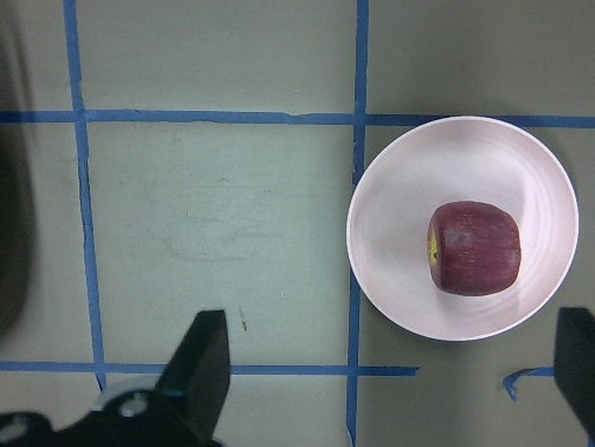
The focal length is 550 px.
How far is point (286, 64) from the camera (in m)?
0.457
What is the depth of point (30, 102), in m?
0.459
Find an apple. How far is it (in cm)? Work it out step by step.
Pixel: (473, 236)
Opposite edges: (474, 202), (474, 295)
Apparent span = 295 - 202 = 93 px
True span ~ 7.2 cm
Distance = focal length * true span / apparent span = 550 * 7.2 / 93 = 42.6 cm
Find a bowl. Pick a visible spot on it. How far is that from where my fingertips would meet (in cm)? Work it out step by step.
Where the fingertips would meet: pixel (390, 323), depth ~ 15.9 cm
Bowl: pixel (454, 158), depth ~ 47.2 cm
Ahead = object depth - fingertip depth = 47.2 - 15.9 = 31.3 cm
Right of the fingertips ~ 7.7 cm
Down from the fingertips ~ -6.7 cm
Straight-line distance = sqrt(ahead**2 + right**2 + down**2) = sqrt(31.3**2 + 7.7**2 + (-6.7)**2) = 32.9 cm
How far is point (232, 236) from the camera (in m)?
0.488
